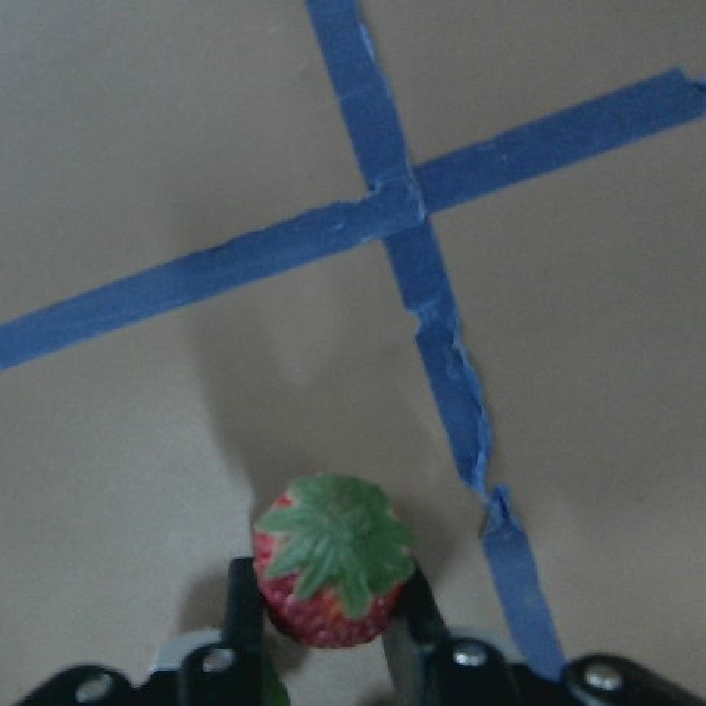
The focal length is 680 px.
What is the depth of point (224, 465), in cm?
15.6
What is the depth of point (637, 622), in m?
0.149
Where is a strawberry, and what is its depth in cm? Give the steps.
Pixel: (333, 543)
Edge pixels: (333, 475), (333, 646)
Apparent size = 646 - 475 = 171 px
Real size ~ 3.2 cm
Depth = focal length * real size / apparent size = 680 * 3.2 / 171 = 12.7 cm
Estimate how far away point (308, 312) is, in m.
0.145
